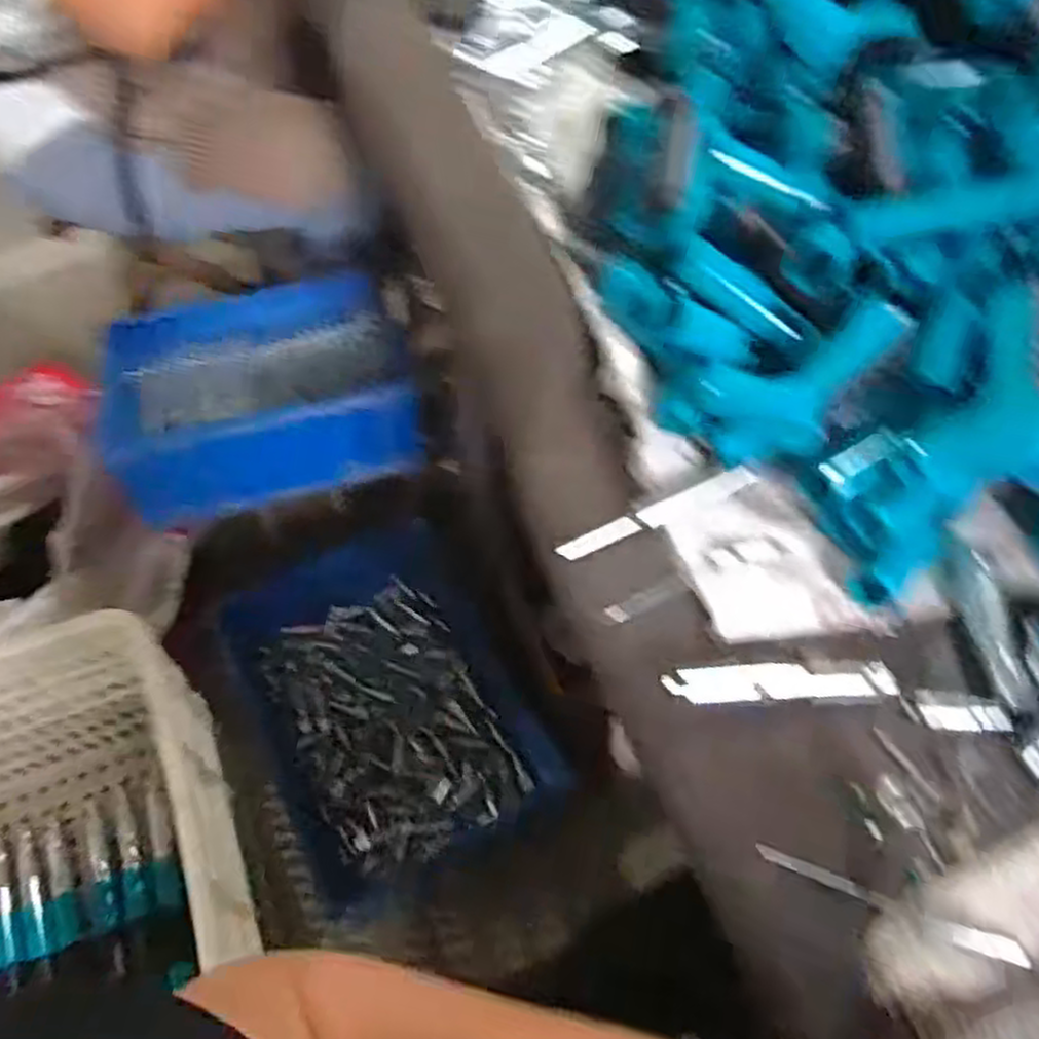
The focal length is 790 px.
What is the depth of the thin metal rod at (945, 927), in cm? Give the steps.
Opposite edges: (764, 861), (1032, 961)
Physical size ≈ 15.0 cm
Apparent size = √((1032 − 764)² + (961 − 861)²) = 286 px
Depth = focal length × physical size ÷ apparent size = 790 × 15.0 ÷ 286 = 41.4 cm
